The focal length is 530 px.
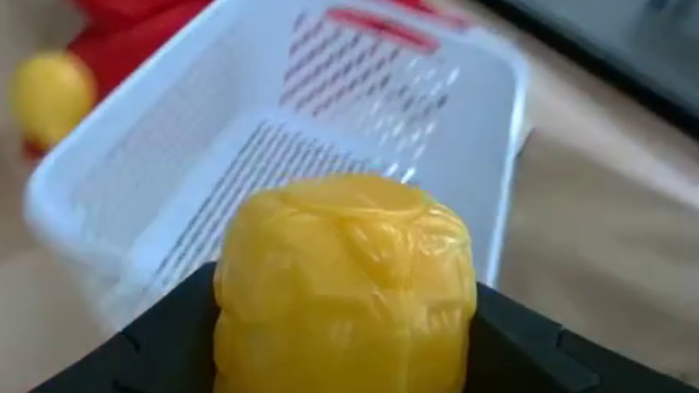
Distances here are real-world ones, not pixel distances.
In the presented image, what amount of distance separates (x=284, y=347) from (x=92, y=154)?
0.467 ft

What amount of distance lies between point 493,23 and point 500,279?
299mm

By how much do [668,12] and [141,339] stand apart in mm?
3013

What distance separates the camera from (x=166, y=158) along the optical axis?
9.63 inches

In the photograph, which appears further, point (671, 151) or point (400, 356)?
point (671, 151)

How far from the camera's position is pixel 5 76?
30.8cm

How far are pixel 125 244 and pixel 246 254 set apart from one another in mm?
171

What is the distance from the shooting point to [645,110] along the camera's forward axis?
43.1 centimetres

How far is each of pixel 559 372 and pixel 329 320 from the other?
0.096 ft

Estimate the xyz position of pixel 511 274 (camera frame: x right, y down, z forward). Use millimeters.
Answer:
(73, 36, 255)

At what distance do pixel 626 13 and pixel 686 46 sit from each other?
0.28 m

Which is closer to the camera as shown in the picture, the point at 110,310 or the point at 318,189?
the point at 318,189

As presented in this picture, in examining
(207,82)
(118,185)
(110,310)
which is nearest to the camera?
(110,310)

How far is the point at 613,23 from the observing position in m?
2.39

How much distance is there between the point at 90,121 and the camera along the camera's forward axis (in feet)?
0.59

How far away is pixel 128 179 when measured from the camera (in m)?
0.22

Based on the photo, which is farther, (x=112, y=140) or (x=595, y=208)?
(x=595, y=208)

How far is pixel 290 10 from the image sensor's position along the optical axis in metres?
0.29

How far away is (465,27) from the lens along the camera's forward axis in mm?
442

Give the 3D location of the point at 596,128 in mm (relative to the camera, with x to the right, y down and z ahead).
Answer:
(175, -49, 402)

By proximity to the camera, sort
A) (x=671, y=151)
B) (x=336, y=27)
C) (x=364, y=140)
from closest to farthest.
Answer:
(x=336, y=27) < (x=364, y=140) < (x=671, y=151)

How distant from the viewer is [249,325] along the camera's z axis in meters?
0.08

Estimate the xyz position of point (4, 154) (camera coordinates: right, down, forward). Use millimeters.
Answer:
(-187, -23, 268)
